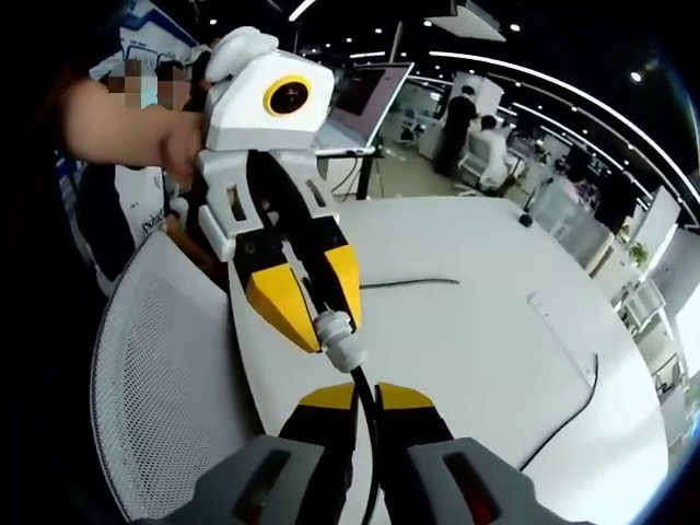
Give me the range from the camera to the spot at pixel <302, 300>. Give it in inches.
about 4.2 inches
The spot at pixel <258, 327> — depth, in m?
about 0.304 meters
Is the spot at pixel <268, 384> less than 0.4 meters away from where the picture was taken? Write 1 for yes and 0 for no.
1
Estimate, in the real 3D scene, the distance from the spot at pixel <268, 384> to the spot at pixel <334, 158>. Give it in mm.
about 458 millimeters
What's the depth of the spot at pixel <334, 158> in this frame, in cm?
about 47.4 centimeters
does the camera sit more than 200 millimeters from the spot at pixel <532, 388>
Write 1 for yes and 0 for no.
1
